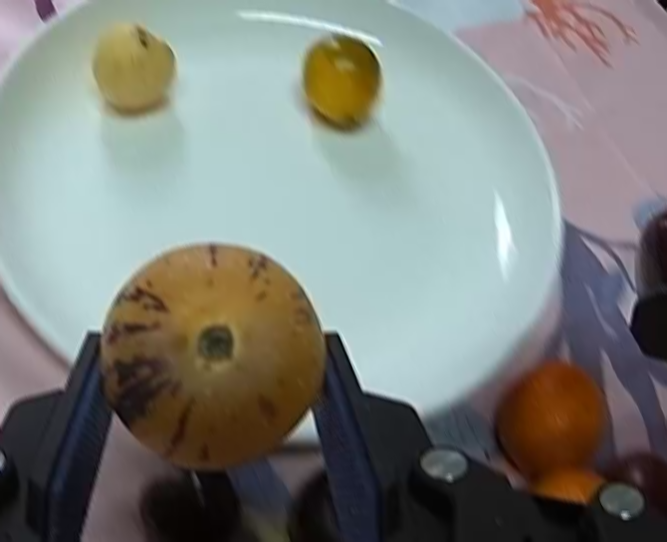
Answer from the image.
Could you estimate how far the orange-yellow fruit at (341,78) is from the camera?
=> Its depth is about 272mm.
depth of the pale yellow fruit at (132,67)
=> 244mm.
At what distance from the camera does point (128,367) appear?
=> Depth: 98mm.
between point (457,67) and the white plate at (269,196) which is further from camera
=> Point (457,67) sits farther back.
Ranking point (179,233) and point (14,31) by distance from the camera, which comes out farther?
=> Point (14,31) is deeper.
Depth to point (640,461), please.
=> It's roughly 213mm from the lens.
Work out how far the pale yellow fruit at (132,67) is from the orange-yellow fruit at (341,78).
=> Around 95mm.
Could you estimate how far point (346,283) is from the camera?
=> 251mm or so.
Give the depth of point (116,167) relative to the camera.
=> Estimated at 252mm.
